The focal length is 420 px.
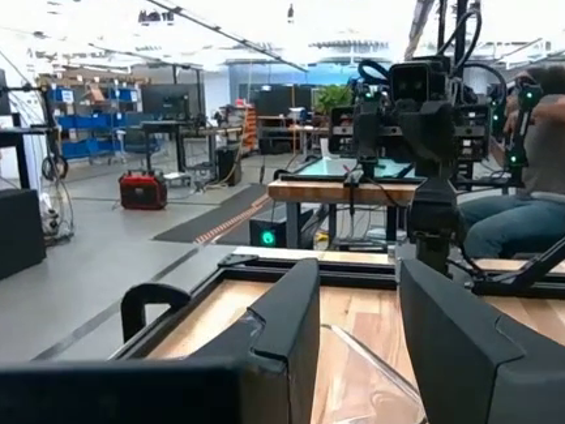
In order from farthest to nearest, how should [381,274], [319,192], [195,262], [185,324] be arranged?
[195,262] → [319,192] → [381,274] → [185,324]

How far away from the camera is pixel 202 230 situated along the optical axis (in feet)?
14.092

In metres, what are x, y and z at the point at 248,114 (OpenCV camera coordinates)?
(-0.440, -1.314, 5.741)

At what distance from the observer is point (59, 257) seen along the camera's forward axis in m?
3.685

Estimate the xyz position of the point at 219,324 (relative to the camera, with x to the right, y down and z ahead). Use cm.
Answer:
(-8.9, 16.3, 63.1)

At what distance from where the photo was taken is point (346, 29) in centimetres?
519.3

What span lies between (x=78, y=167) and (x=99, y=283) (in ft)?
11.340

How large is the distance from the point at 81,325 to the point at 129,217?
8.060ft

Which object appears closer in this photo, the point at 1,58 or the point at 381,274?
the point at 381,274

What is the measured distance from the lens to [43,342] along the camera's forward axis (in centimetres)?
239.4

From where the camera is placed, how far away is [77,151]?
566.9 cm

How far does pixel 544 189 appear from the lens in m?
1.469

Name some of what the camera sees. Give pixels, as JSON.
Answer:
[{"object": "person", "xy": [552, 138]}]

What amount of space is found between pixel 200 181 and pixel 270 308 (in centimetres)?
598.0

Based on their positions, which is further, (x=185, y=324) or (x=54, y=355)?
(x=54, y=355)

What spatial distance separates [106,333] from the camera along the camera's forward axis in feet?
8.027

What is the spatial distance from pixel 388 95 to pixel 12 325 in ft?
9.095

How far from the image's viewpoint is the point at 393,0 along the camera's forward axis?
4.984 meters
